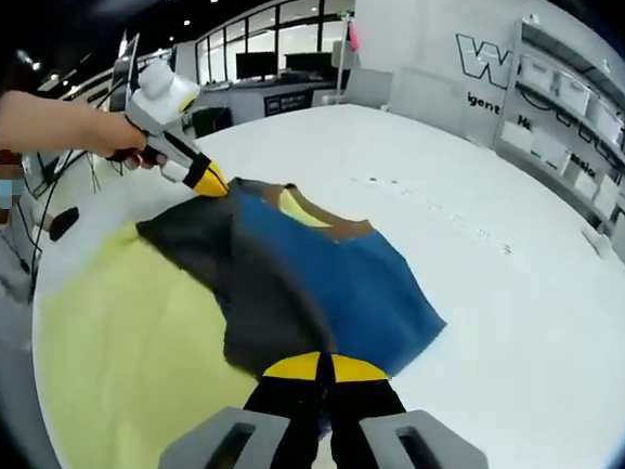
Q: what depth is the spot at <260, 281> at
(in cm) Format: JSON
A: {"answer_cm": 17}
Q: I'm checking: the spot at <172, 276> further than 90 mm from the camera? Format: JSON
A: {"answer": true}
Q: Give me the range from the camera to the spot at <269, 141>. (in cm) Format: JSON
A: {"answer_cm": 48}
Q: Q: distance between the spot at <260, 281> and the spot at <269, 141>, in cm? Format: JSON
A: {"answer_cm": 40}
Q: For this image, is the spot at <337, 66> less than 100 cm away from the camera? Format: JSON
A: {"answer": false}
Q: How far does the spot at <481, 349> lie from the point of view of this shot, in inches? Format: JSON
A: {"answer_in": 5}
